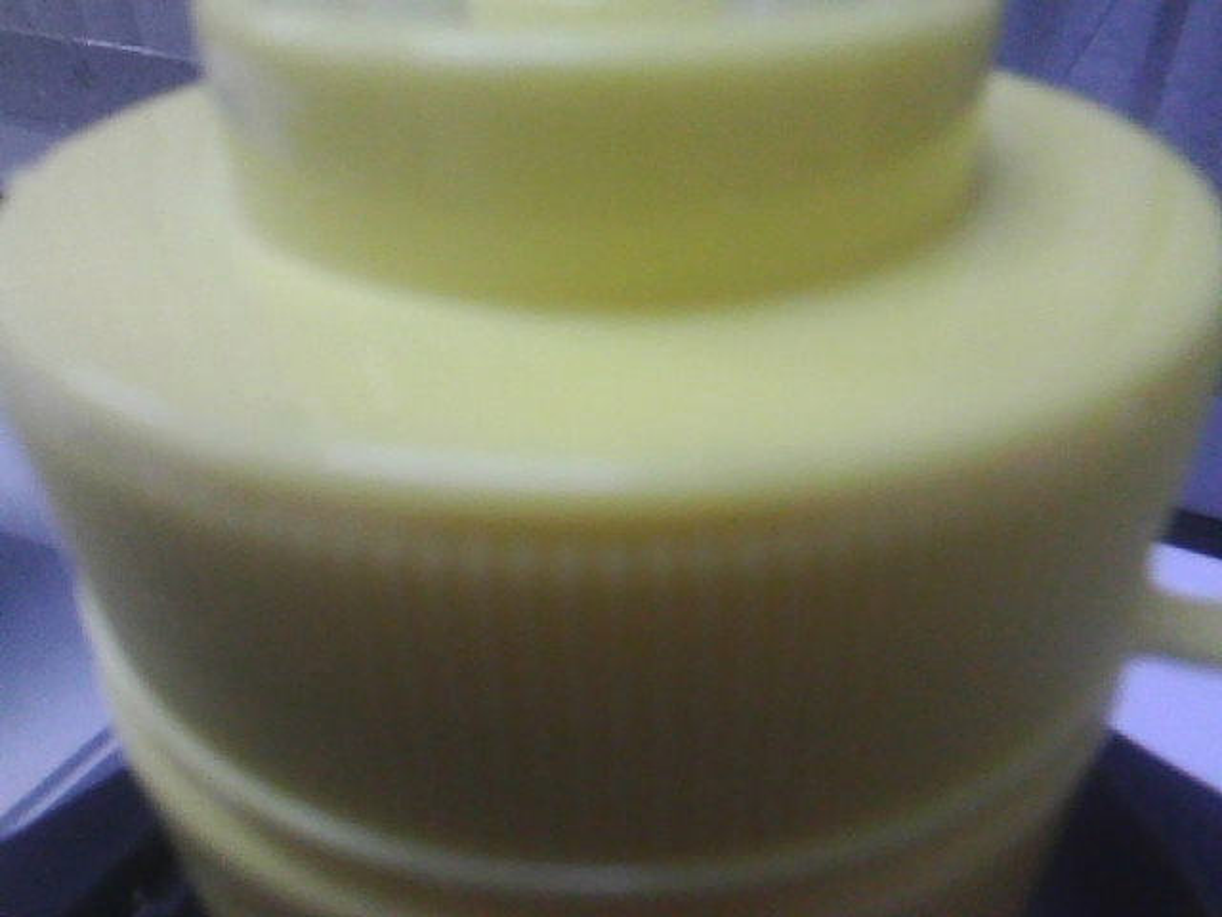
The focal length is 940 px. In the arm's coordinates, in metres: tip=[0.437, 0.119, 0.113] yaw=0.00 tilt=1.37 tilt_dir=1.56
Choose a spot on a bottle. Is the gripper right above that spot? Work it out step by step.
Bottle: pixel (608, 438)
Going straight down, the gripper lands at: (629, 694)
Offset right in the image ~ -0.002 m
Offset up in the image ~ 0.011 m
Image right, in the arm's axes = (cos(yaw), sin(yaw)) = (cos(0.00), sin(0.00)) = (1.000, 0.000)
Image up, in the arm's axes = (-sin(yaw), cos(yaw)) = (0.000, 1.000)
Move = offset right * image right + offset up * image up = -0.002 * (1.000, 0.000) + 0.011 * (0.000, 1.000) = (-0.002, 0.011) m
Target = tip + move = (0.437, 0.119) + (-0.002, 0.011) = (0.435, 0.130) m
Distance to move = sqrt((-0.002)**2 + 0.011**2) = 0.011 m
Lined up (within 0.02 m)? 0.011 < 0.02, so yes
